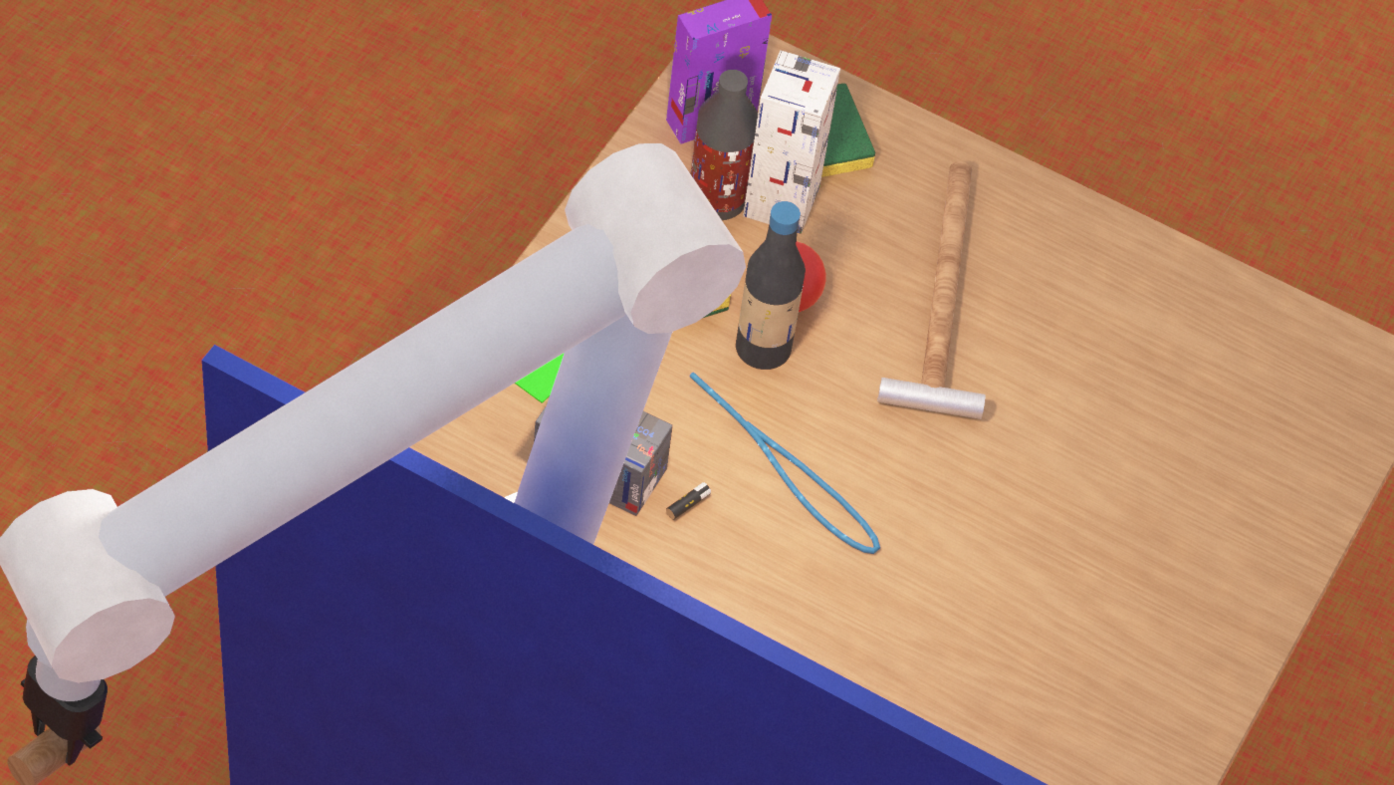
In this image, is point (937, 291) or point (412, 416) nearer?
point (412, 416)

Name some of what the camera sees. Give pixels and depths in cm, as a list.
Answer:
- hammer (941, 317): 362.2 cm
- bottle (725, 144): 359.9 cm

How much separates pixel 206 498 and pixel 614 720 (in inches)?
18.58

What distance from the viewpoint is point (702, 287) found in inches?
112.67

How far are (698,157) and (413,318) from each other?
90.7 centimetres

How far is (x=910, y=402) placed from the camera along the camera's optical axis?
356.6 cm

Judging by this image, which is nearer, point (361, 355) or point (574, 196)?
point (574, 196)

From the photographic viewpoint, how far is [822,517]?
3487mm

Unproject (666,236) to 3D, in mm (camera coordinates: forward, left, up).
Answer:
(2816, 25, 129)

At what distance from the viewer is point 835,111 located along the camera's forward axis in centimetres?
377.4

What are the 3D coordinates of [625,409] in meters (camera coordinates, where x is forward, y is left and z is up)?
(2.994, 0.063, -0.015)

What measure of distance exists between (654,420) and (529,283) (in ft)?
2.053

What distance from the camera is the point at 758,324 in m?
3.534

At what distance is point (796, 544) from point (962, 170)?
1.691ft

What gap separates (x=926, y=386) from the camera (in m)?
3.570

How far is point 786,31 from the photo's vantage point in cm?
479.0

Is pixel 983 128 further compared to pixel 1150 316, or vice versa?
pixel 983 128

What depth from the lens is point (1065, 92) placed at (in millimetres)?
4767
